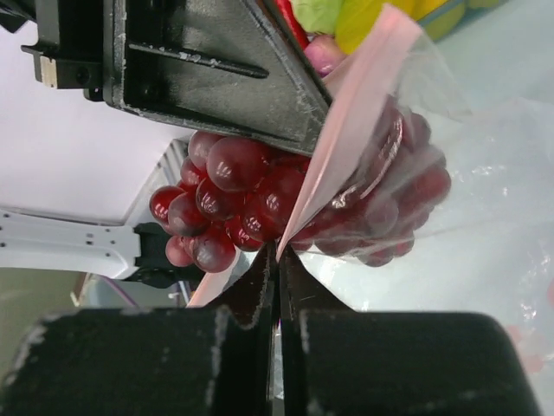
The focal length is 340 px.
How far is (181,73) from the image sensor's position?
0.134 m

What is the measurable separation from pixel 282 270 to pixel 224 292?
0.081 feet

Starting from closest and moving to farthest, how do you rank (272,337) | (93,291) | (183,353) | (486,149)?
1. (183,353)
2. (272,337)
3. (486,149)
4. (93,291)

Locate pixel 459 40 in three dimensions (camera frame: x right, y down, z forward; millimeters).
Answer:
(196, -180, 369)

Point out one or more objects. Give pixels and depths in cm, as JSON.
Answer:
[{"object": "zipper", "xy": [346, 130], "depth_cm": 11.7}]

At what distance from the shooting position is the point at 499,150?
0.316 meters

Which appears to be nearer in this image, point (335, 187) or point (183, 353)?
point (183, 353)

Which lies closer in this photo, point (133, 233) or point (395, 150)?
point (395, 150)

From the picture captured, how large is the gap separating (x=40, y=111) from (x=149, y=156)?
218 mm

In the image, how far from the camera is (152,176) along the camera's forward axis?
0.792 meters

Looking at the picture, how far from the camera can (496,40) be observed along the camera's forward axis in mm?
343

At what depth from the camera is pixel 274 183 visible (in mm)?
136

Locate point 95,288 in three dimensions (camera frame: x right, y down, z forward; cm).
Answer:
(-50.4, 22.7, 91.4)

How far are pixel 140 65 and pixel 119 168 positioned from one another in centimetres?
69.5

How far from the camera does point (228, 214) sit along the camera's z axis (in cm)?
14.5

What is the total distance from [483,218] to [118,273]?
442 mm

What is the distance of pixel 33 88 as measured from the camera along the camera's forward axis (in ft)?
1.857

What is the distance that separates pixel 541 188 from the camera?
0.295m
